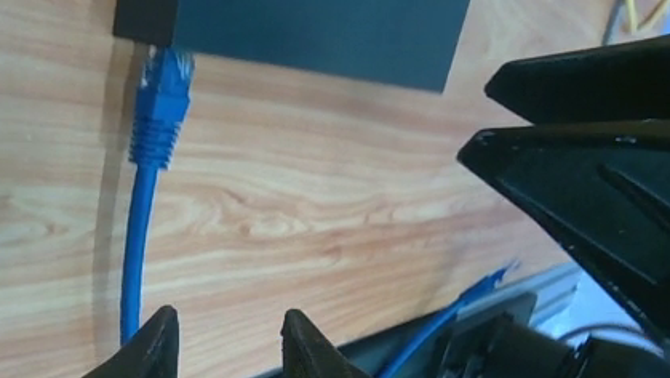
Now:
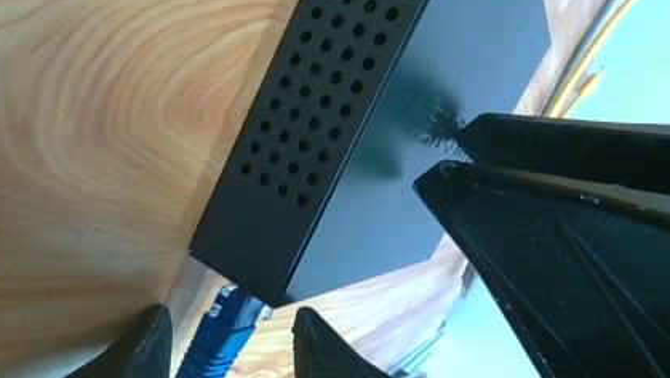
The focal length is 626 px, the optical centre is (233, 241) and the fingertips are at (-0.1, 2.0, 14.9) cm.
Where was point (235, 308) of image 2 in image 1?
[158, 72]
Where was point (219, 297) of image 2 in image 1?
[148, 72]
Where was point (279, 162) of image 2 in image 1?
out of view
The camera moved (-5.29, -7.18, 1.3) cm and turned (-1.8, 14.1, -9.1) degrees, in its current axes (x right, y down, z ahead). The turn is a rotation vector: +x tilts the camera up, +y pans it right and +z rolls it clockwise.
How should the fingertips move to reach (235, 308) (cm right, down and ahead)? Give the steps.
Same point in image 1: (158, 72)
Lens distortion: small
Without the rotation = (158, 72) rotated by (1.8, -14.1, 9.1) degrees = (25, 17)
Parallax in y = 17 − 308 = -291 px
Pixels from centre = 17 − 241 = -224 px
Depth = (focal length × move down − pixels from centre × move ahead) ÷ parallax = (626 × (-7.18) − (-224) × 1.3) ÷ (-291) = (-4494.68 − (-291.2)) ÷ (-291) = -4203.48 ÷ (-291) = 14.4 cm
Right of the camera = (x − centre x) × depth ÷ focal length = (235 − 233) × 14.4 ÷ 626 = 0.0 cm
Down from the camera = (y − centre y) × depth ÷ focal length = (308 − 241) × 14.4 ÷ 626 = 1.5 cm
From the fingertips = (right, down, depth) − fingertips = (0.0, 1.5, 14.4) − (-0.1, 2.0, 14.9) = (0.1, -0.5, -0.5) cm
Would closing now pinch that exact spot? yes
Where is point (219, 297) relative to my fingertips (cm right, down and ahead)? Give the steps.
Same point in image 1: (148, 72)
Lens distortion: small
Without the rotation = (148, 72) rotated by (1.8, -14.1, 9.1) degrees = (14, 15)
Parallax in y = 15 − 297 = -282 px
Pixels from centre = 15 − 241 = -226 px
Depth = (focal length × move down − pixels from centre × move ahead) ÷ parallax = (626 × (-7.18) − (-226) × 1.3) ÷ (-282) = (-4494.68 − (-293.8)) ÷ (-282) = -4200.88 ÷ (-282) = 14.9 cm
Right of the camera = (x − centre x) × depth ÷ focal length = (219 − 233) × 14.9 ÷ 626 = -0.3 cm
Down from the camera = (y − centre y) × depth ÷ focal length = (297 − 241) × 14.9 ÷ 626 = 1.3 cm
From the fingertips = (right, down, depth) − fingertips = (-0.3, 1.3, 14.9) − (-0.1, 2.0, 14.9) = (-0.2, -0.7, 0.0) cm
Would closing now pinch that exact spot? maybe
